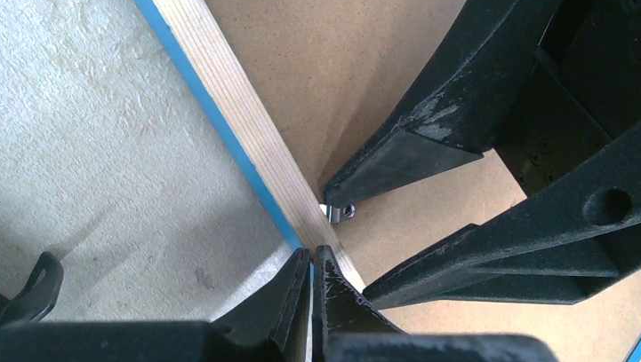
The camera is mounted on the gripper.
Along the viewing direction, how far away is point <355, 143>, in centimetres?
16.4

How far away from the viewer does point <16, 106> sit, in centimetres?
11.7

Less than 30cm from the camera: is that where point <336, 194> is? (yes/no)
Yes.

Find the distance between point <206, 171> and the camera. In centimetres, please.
14.5

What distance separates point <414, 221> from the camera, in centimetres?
18.6

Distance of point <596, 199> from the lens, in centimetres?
8.4

